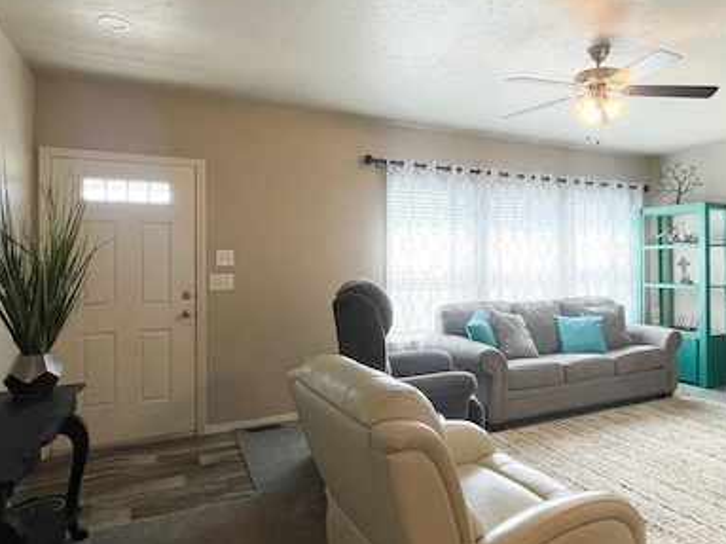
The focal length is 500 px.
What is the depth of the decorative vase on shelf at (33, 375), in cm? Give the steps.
Edges: (5, 376), (61, 376)
Actual span ~ 24.9 cm
Apparent span = 61 - 5 = 56 px
Distance from the camera = focal length * actual span / apparent span = 500 * 24.9 / 56 = 222.3 cm
